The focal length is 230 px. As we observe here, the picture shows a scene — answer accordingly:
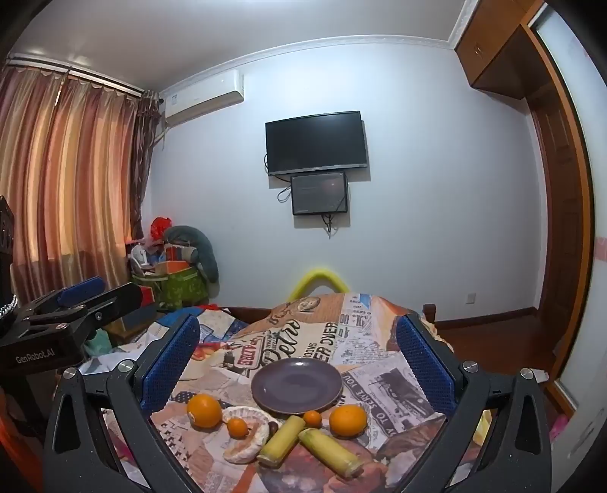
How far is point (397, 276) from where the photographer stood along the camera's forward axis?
1.637m

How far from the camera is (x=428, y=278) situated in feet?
5.183

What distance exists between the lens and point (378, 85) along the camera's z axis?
1.435 meters

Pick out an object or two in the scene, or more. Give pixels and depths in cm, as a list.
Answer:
- sticker [191,416]: 30.4 cm
- dark purple plate [297,385]: 46.0 cm

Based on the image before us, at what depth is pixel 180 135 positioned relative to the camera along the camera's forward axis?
6.263ft

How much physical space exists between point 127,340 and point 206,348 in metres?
0.679

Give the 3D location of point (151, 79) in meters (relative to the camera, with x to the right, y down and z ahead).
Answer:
(-1.502, -1.782, 1.571)

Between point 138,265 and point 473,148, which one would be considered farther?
point 138,265

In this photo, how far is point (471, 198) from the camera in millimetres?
1402

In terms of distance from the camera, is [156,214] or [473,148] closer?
[473,148]

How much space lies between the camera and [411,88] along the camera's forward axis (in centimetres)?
137.1

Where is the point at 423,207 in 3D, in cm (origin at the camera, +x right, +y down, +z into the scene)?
(92.1, -32.3, 151.6)

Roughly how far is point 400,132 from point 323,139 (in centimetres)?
59.4

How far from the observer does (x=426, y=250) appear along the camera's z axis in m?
1.556

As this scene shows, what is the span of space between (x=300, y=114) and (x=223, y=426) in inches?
75.43

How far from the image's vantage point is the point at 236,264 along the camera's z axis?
1.922m

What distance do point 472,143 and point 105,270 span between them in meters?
3.122
